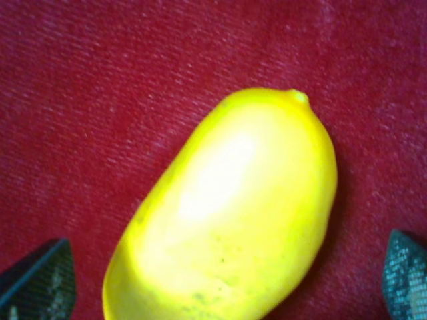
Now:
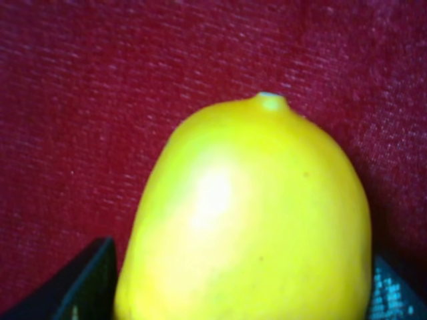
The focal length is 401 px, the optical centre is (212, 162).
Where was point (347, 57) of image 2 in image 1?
[297, 63]
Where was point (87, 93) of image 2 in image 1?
[104, 73]
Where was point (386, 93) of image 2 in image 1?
[324, 91]
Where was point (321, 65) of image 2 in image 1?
[279, 67]
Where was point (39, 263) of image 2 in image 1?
[51, 205]
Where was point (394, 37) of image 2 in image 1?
[332, 51]
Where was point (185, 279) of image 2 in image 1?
[171, 191]
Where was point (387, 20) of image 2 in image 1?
[327, 38]
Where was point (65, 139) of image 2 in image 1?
[83, 107]
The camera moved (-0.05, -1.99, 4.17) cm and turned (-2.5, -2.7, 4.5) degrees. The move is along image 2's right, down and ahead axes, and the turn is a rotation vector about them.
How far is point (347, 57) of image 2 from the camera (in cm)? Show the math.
In image 1: (297, 63)
Lens distortion: small
Corrected for the turn = (297, 63) rotated by (2.5, 2.7, -4.5) degrees = (309, 36)
Parallax in x = 309 - 347 = -38 px
Pixels from centre = 309 - 212 = 97 px
Depth = (focal length * move right - pixels from centre * move ahead) / parallax = (401 * (-0.05) - 97 * 4.17) / (-38) = (-20.05 - 404.49) / (-38) = -424.54 / (-38) = 11.2 cm
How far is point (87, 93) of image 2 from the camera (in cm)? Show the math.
In image 1: (104, 73)
Lens distortion: small
Corrected for the turn = (104, 73) rotated by (2.5, 2.7, -4.5) degrees = (116, 64)
Parallax in x = 116 - 87 = 29 px
Pixels from centre = 116 - 212 = -96 px
Depth = (focal length * move right - pixels from centre * move ahead) / parallax = (401 * (-0.05) - (-96) * 4.17) / 29 = (-20.05 - (-400.32)) / 29 = 380.27 / 29 = 13.1 cm
